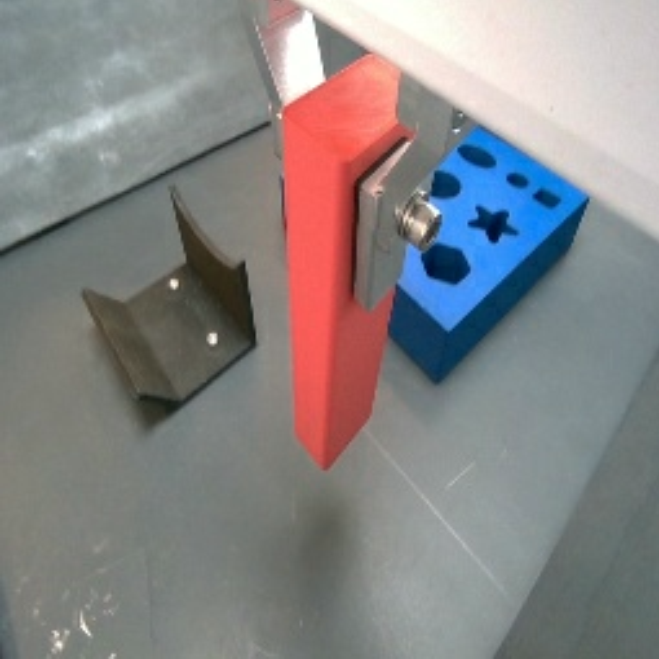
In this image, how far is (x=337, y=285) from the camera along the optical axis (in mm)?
138

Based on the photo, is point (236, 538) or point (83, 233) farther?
point (83, 233)

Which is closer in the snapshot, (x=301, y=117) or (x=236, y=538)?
(x=301, y=117)

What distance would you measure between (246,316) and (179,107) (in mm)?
319

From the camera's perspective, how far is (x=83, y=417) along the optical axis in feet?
1.082

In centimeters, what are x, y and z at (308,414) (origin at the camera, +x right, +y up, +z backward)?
(-1.0, -3.2, -20.2)

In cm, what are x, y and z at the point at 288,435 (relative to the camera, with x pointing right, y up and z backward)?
(-3.3, -6.3, -32.0)

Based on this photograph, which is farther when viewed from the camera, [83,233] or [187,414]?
[83,233]

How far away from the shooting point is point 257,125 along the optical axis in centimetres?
58.8

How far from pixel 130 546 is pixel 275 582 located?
0.103m

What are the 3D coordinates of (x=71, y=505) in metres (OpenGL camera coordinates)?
(-0.189, -0.097, -0.290)

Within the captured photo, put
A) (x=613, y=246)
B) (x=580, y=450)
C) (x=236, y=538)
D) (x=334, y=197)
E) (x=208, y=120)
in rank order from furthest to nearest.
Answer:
(x=208, y=120)
(x=613, y=246)
(x=580, y=450)
(x=236, y=538)
(x=334, y=197)

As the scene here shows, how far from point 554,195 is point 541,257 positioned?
6.2 cm

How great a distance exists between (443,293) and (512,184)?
17.7 centimetres

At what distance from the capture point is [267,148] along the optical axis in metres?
0.565

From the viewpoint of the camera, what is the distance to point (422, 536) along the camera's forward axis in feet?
0.910

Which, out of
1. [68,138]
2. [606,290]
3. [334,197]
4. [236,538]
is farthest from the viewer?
[68,138]

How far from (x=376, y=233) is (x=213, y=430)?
24.2cm

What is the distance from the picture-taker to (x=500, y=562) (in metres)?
0.268

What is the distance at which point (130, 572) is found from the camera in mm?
265

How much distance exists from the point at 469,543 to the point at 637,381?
0.199 metres

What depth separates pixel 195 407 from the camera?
0.335m

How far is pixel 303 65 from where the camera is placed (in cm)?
12.7
